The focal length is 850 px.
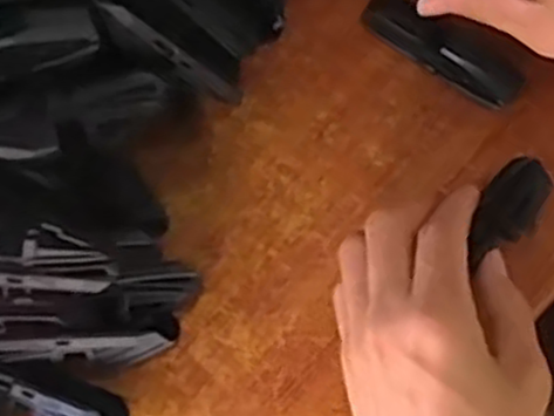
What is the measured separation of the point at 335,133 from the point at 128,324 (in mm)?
116

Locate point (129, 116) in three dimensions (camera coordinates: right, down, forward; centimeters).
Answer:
(-5.2, -3.4, 33.2)

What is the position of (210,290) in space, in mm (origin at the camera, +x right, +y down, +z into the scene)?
(-26, 34, 365)

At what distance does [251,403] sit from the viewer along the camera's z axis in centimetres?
35.0

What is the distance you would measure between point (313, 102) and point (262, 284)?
8.2 cm

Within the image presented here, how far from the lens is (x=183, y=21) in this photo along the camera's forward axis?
1.087ft

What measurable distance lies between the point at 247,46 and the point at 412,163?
83 millimetres

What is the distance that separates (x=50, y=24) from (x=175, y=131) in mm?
86

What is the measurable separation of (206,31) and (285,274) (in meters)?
0.103

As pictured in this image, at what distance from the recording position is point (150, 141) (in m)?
0.384

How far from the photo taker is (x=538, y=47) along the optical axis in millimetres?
310

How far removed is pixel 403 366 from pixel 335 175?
113 mm

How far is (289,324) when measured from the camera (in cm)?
35.5

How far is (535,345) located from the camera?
292 millimetres

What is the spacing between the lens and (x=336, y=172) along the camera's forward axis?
0.367 metres

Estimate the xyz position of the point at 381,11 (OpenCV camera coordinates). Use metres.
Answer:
(0.045, -0.084, 0.360)

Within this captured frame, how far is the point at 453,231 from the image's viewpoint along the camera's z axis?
0.302 m

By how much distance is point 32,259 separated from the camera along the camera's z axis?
0.324m
